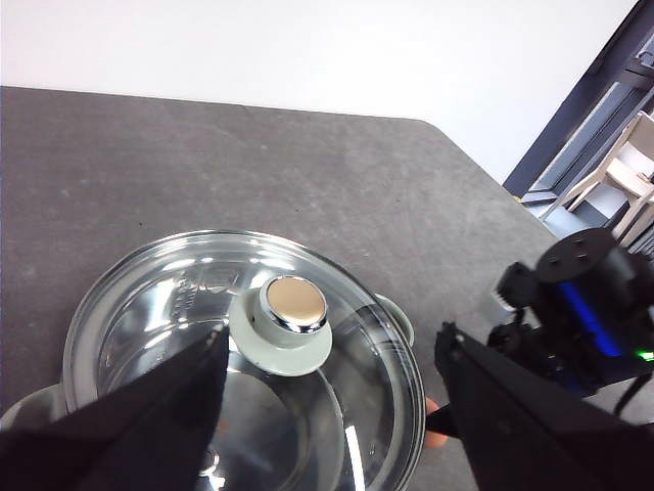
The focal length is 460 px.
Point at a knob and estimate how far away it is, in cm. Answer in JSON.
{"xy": [291, 312], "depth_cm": 27.6}
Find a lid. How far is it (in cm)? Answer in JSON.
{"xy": [164, 327], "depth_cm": 33.9}
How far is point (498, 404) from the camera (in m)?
0.095
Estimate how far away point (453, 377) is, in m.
0.119
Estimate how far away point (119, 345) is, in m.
0.303
